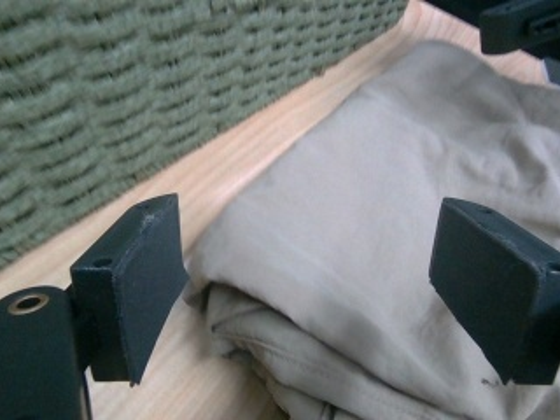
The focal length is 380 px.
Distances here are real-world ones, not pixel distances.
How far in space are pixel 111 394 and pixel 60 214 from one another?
0.243 ft

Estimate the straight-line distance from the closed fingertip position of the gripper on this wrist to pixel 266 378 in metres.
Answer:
0.059

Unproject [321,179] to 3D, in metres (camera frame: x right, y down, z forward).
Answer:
(0.020, -0.015, 0.187)

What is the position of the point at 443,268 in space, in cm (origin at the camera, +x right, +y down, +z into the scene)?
(4.2, 1.5, 9.9)

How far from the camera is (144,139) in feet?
0.553

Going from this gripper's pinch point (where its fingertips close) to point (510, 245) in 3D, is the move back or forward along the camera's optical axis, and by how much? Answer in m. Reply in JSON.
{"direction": "back", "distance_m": 0.038}

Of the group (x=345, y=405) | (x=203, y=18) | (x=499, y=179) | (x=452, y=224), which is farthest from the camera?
(x=499, y=179)

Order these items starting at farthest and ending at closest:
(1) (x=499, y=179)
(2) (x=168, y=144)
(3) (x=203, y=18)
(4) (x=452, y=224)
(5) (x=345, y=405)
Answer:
(1) (x=499, y=179), (2) (x=168, y=144), (3) (x=203, y=18), (5) (x=345, y=405), (4) (x=452, y=224)

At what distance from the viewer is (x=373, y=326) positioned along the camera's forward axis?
138 millimetres

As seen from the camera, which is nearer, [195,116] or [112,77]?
[112,77]

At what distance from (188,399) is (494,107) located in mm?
242

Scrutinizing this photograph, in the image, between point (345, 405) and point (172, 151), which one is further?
point (172, 151)

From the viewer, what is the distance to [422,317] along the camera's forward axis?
0.153 metres

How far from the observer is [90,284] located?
0.065 m

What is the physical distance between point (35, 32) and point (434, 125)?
20.9 cm

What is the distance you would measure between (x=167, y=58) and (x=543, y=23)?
183 millimetres

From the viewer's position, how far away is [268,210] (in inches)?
6.40

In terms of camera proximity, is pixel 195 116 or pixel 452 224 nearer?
pixel 452 224

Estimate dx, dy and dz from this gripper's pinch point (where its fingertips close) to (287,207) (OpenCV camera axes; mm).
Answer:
(-4, -9, 55)

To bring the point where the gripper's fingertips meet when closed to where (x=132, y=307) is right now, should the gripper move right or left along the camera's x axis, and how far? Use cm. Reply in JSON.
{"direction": "left", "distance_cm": 3.5}

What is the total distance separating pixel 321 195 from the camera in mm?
181

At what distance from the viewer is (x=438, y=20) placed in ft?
1.201

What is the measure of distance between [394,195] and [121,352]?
0.517 ft

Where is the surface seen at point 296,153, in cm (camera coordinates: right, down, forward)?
(0.8, -2.9, 19.2)

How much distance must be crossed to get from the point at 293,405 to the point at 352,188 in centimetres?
10.4

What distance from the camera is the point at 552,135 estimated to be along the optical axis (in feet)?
0.763

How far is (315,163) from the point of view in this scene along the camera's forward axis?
19.2cm
